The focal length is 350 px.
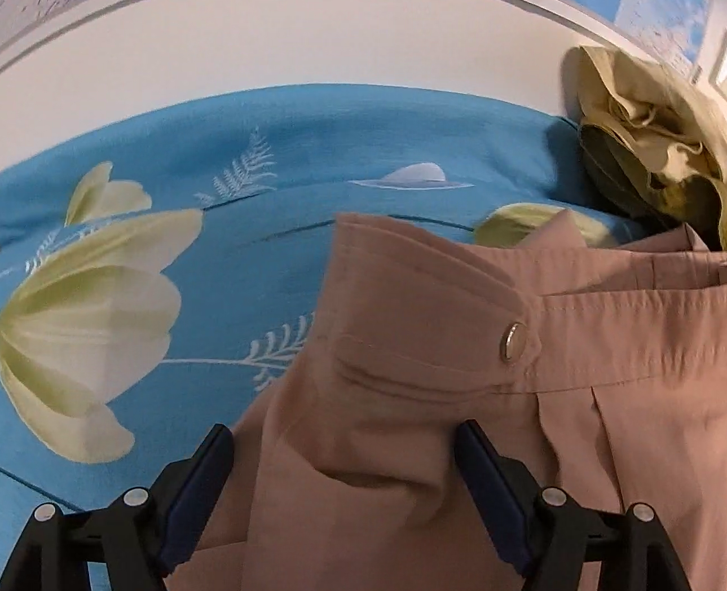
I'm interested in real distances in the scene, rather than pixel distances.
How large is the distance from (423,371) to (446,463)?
33 millimetres

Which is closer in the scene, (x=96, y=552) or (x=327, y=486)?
(x=96, y=552)

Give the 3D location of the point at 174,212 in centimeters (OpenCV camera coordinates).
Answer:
(-11.6, -5.5, 18.8)

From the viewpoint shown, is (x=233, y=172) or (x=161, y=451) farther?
(x=233, y=172)

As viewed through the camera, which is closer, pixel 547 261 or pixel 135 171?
pixel 547 261

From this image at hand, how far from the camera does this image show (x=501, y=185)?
0.240m

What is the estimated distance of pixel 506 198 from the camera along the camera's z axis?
0.724ft

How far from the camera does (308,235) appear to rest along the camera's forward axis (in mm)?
184

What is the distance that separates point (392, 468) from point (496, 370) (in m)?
0.052

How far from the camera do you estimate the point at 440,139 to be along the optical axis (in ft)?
0.784

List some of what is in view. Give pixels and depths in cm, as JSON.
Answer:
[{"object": "blue flowered bedsheet", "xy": [127, 343], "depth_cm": 14.1}]

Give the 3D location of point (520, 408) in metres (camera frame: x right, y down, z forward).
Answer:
(0.061, 0.042, 0.119)

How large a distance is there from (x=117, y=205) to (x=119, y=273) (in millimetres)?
85

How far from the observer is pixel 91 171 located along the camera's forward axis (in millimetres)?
196

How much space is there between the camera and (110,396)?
124mm

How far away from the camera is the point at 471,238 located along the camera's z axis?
0.197 meters

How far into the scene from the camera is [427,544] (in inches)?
3.59

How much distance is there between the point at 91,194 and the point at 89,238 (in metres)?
0.064
